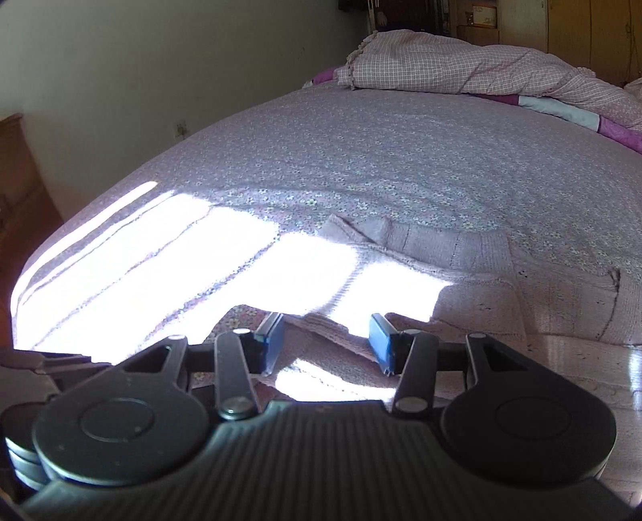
Query: Which object has the greater depth, the point at column 363, row 224 or the crumpled checked quilt at column 461, row 67? Use a full sentence.
Result: Between the point at column 363, row 224 and the crumpled checked quilt at column 461, row 67, the object deeper in the scene is the crumpled checked quilt at column 461, row 67.
Query: Looking at this photo, what's the depth of the point at column 455, row 61? Use a full sentence.
Result: The distance from the camera to the point at column 455, row 61 is 0.67 m.
Query: Give an estimate of the distance between the point at column 226, row 144 and the point at column 220, row 20. Use a full sentence.
Result: The distance of the point at column 226, row 144 from the point at column 220, row 20 is about 1.72 m.
Query: Does this frame include the flowered bed sheet?
Result: yes
Query: At which pixel can you see the pale wall, and how far away, in meters?
Result: column 160, row 80, 1.38 m
Query: Of the two, the point at column 492, row 346 and the small pale pink knitted garment at column 481, row 276, which is closest to the camera? Use a full sentence.
Result: Out of the point at column 492, row 346 and the small pale pink knitted garment at column 481, row 276, closest to the camera is the point at column 492, row 346.
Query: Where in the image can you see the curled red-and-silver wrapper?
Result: I can't see the curled red-and-silver wrapper here.
